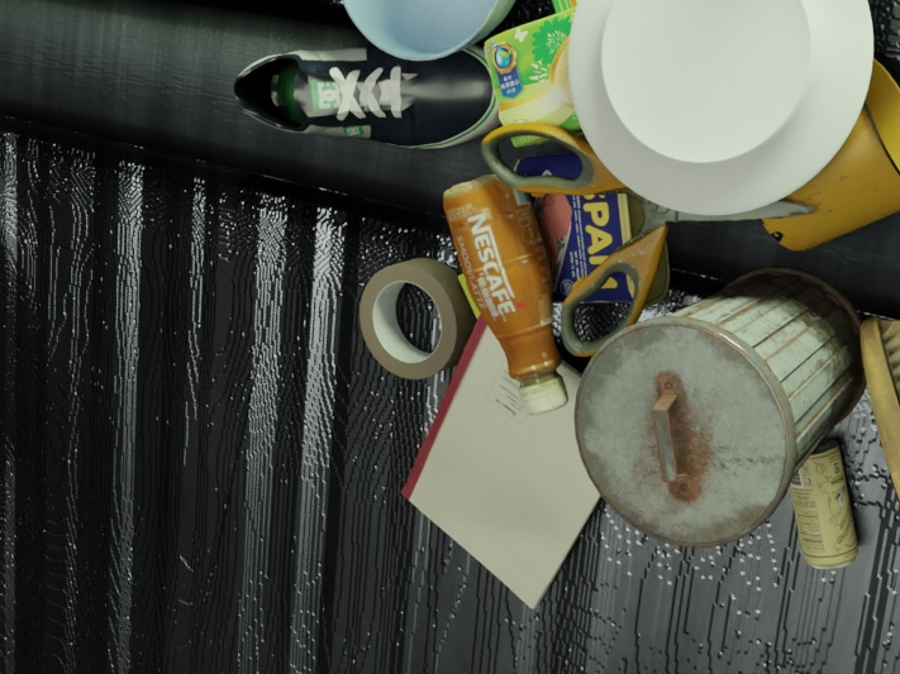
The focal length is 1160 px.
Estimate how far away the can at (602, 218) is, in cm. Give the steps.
Edges: (561, 150), (561, 298)
True size ≈ 10.6 cm
Apparent size = 298 - 150 = 148 px
Distance from the camera = focal length × true size / apparent size = 1160 × 10.6 / 148 = 83.1 cm
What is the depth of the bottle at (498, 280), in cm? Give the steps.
Edges: (481, 176), (543, 412)
True size ≈ 16.9 cm
Apparent size = √((543 - 481)² + (412 - 176)²) = 244 px
Distance from the camera = focal length × true size / apparent size = 1160 × 16.9 / 244 = 80.3 cm
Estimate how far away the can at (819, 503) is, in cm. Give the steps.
Edges: (821, 441), (842, 567)
True size ≈ 8.7 cm
Apparent size = √((842 - 821)² + (567 - 441)²) = 128 px
Distance from the camera = focal length × true size / apparent size = 1160 × 8.7 / 128 = 78.8 cm
